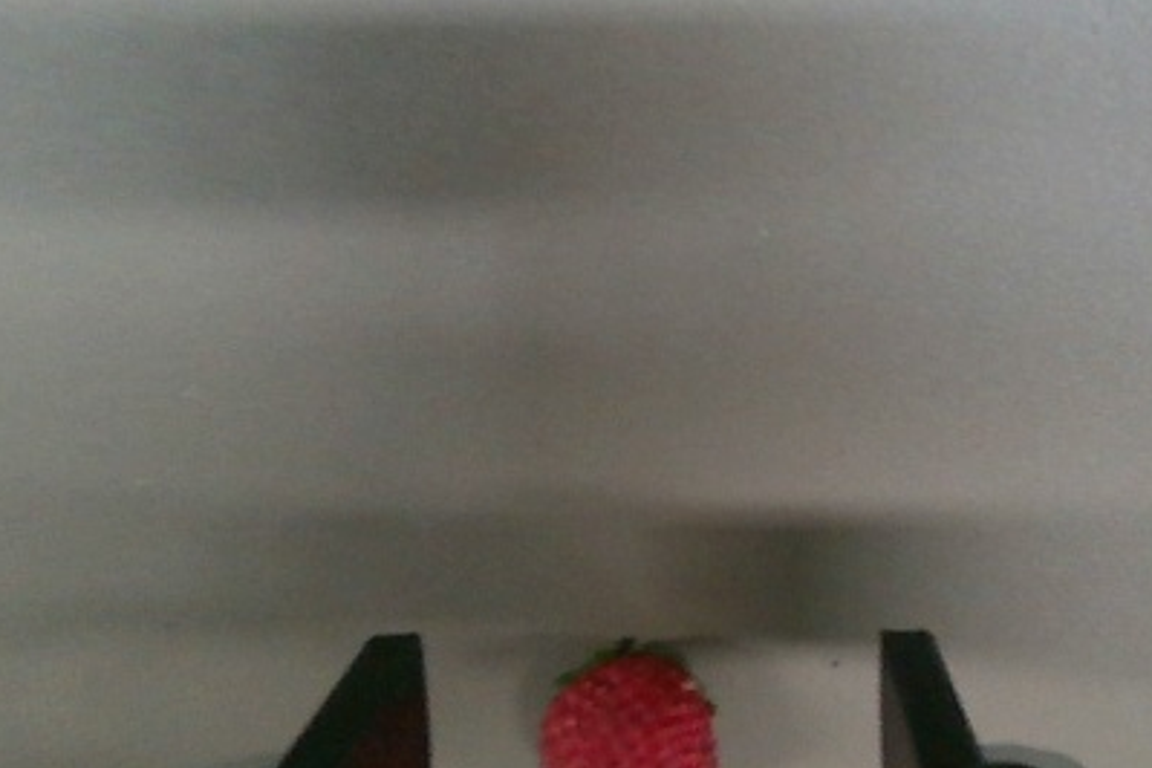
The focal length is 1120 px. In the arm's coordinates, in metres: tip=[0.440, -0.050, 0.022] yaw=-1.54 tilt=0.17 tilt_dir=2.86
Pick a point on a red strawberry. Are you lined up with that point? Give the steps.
Red strawberry: pixel (627, 723)
Where the gripper would land: (675, 581)
Error right in the image ≈ -0.008 m
Error up in the image ≈ -0.020 m
Image right, in the arm's axes = (cos(yaw), sin(yaw)) = (cos(-1.54), sin(-1.54)) = (0.031, -1.000)
Image up, in the arm's axes = (-sin(yaw), cos(yaw)) = (1.000, 0.031)
Move = error right × image right + error up × image up = -0.008 × (0.031, -1.000) + (-0.020) × (1.000, 0.031) = (-0.020, 0.007) m
Target = tip + move = (0.440, -0.050) + (-0.020, 0.007) = (0.420, -0.043) m
Length of the move = √((-0.020)² + 0.007²) = 0.021 m
Lined up (within 0.02 m)? 0.021 ≥ 0.02, so no
